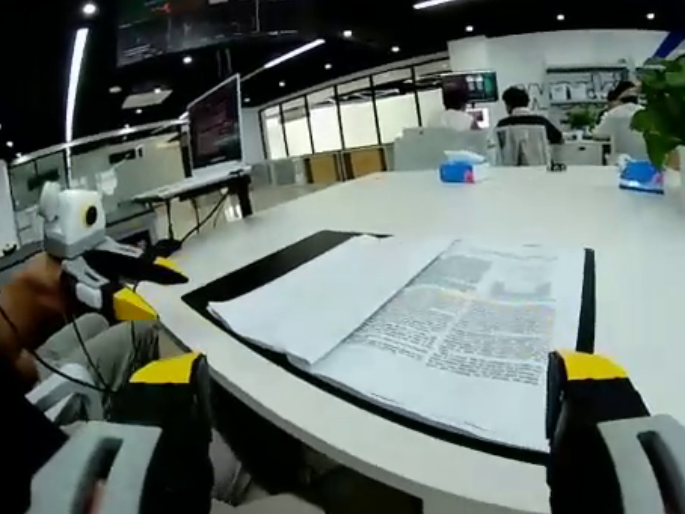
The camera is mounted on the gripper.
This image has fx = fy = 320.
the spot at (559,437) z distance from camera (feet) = 0.2
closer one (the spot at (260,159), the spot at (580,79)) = spot at (580,79)
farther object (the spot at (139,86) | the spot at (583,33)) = spot at (139,86)
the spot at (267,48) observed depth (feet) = 13.8
